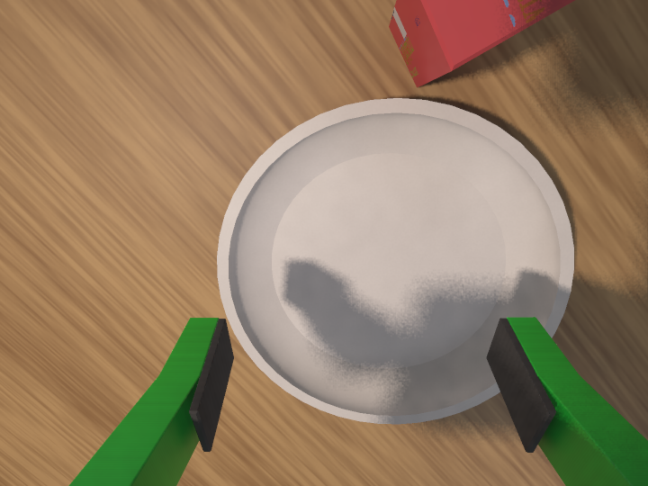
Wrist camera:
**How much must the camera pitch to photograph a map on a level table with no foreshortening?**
19°

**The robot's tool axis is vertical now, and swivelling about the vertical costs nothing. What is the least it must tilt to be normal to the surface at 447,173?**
1°

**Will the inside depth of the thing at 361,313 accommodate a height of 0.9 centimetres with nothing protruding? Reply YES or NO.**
YES

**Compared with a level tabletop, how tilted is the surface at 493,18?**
0°

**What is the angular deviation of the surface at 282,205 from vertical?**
65°

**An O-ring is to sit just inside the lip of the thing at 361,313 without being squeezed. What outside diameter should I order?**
12.4 centimetres

